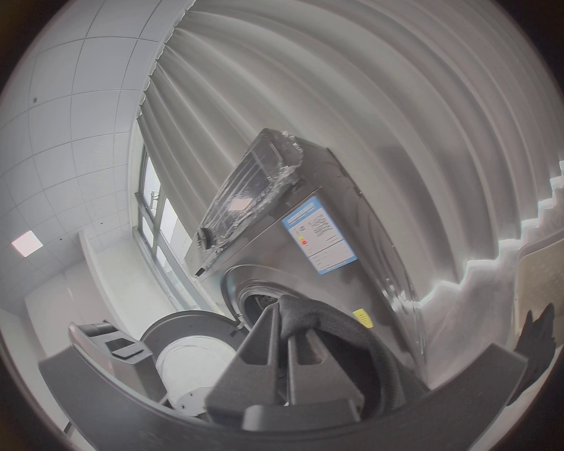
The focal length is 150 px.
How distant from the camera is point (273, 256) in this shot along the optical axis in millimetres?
276

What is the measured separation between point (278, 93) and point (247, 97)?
22.2cm

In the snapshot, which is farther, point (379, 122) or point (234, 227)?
point (379, 122)

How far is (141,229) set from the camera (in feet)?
9.264

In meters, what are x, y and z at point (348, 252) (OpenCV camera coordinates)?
(0.094, 0.040, 0.205)

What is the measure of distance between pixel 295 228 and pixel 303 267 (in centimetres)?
7.1

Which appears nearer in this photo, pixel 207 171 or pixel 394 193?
pixel 394 193

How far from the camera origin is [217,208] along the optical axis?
313 millimetres

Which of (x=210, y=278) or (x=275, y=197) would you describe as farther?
(x=210, y=278)

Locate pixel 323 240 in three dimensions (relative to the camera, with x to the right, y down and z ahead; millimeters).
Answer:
(60, 22, 216)

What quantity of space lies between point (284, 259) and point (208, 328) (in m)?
0.413

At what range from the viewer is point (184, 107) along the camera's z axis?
0.806 metres

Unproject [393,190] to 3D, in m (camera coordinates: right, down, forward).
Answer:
(0.443, -0.135, 0.518)

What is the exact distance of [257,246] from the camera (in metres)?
0.286

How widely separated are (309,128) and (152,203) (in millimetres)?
2545

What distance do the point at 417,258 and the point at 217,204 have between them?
76.9cm

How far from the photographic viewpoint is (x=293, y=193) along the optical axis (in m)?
0.213

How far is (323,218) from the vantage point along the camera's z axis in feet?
0.674

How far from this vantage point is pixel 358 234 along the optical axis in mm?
219

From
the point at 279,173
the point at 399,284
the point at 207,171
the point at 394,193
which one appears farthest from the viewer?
the point at 207,171

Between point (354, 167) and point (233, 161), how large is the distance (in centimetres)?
60.8

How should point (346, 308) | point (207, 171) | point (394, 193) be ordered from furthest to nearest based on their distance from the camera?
point (207, 171) > point (394, 193) > point (346, 308)

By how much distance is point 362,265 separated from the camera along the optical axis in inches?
7.90
